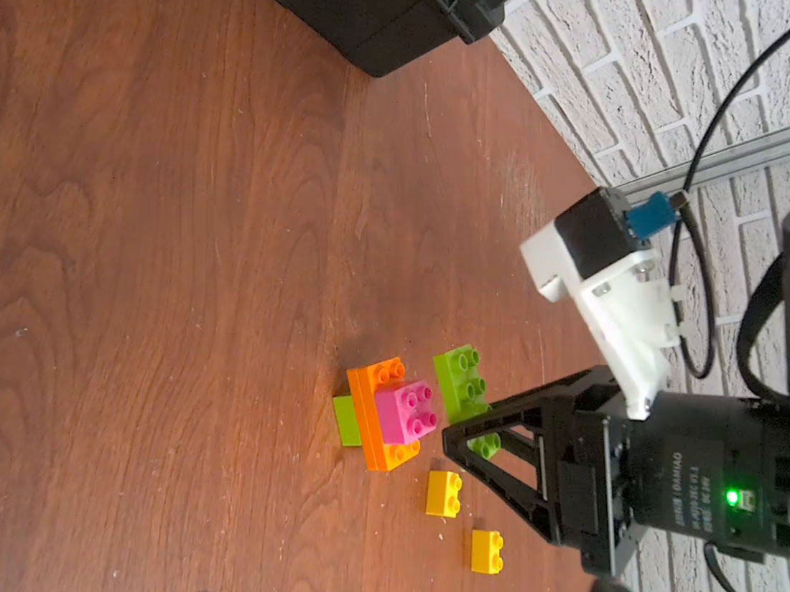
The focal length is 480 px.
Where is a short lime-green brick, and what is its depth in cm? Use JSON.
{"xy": [347, 418], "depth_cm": 32.3}
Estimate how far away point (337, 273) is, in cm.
34.6
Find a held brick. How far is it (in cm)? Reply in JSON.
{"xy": [463, 385], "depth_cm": 30.1}
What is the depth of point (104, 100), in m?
0.246
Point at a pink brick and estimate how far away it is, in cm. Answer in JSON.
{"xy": [407, 412], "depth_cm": 30.4}
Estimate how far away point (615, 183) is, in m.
0.888
